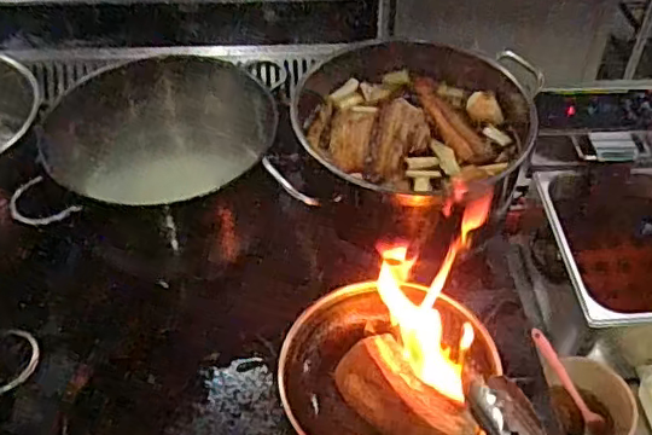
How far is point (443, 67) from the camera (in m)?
0.846
